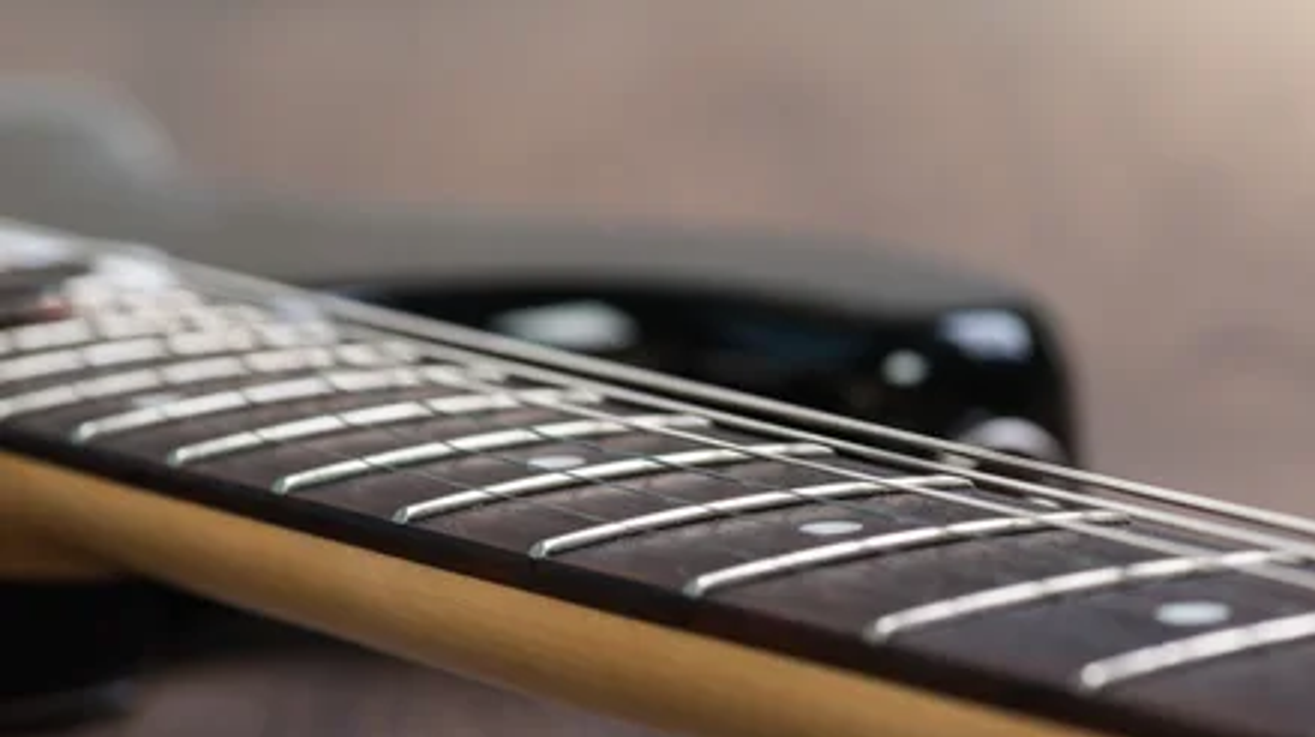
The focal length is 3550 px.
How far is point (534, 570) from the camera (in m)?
0.34
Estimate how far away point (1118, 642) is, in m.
0.30
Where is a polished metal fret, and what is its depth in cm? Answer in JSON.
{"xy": [738, 510], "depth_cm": 34.8}
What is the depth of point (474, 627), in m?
0.34
